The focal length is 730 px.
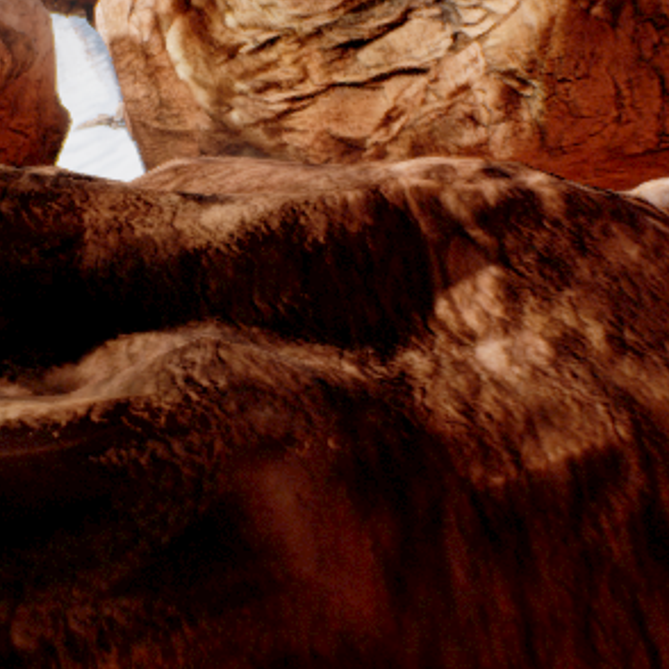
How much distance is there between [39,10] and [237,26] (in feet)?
84.5

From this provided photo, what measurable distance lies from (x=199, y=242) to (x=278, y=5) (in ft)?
69.5

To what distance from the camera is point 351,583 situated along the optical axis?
157 inches

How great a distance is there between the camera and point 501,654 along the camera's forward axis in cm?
437

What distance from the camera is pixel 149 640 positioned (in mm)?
3083

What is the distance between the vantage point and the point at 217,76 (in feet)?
83.0

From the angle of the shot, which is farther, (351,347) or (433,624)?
(351,347)

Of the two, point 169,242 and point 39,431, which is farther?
point 169,242

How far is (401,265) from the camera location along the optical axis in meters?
6.10

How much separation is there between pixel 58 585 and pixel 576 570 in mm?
3166

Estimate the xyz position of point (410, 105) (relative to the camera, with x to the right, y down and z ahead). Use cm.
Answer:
(236, -752, 2384)

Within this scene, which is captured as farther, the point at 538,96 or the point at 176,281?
the point at 538,96

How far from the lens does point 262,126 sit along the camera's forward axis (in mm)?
25395

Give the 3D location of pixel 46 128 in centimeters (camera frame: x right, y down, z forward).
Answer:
(-1863, -1336, 4372)

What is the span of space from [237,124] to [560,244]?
21.0m

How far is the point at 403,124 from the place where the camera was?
24.0 metres

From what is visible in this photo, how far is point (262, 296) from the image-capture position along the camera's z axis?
5.53 m

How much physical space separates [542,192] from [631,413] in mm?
2498

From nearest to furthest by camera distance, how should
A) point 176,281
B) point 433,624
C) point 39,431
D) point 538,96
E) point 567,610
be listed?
point 39,431, point 433,624, point 567,610, point 176,281, point 538,96

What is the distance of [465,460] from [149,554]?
2223mm

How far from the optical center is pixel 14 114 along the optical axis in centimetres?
4070

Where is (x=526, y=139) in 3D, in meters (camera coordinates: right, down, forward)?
(5.72, -6.07, 23.20)

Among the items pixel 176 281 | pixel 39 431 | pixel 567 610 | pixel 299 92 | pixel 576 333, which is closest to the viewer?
pixel 39 431
